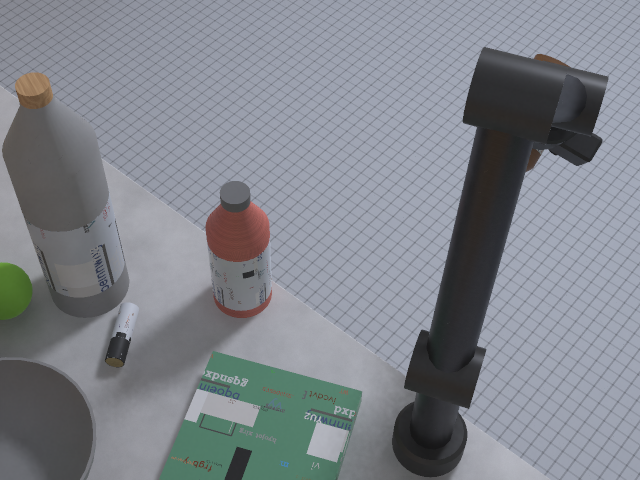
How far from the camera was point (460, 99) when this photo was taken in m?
2.55

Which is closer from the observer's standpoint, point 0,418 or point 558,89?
point 558,89

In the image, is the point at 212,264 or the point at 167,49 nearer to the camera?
the point at 212,264

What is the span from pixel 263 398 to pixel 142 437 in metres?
0.13

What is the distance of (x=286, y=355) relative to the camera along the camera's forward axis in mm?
1084

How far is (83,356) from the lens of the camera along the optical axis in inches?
42.48

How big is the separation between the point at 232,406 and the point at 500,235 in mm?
377

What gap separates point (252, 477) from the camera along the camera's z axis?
0.97 metres

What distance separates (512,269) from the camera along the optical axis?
223.3 cm

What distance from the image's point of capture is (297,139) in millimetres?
2458

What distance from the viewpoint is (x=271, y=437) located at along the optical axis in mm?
1000

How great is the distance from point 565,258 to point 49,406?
149.1cm

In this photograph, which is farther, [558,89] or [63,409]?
[63,409]

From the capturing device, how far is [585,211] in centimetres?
233.7

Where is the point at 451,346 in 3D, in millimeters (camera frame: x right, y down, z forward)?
(111, 90, 851)

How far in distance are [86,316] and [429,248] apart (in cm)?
126.3

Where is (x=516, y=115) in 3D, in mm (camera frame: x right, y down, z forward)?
(134, -85, 687)

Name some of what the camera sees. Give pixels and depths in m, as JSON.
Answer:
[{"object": "battery", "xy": [122, 335], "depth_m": 1.072}]
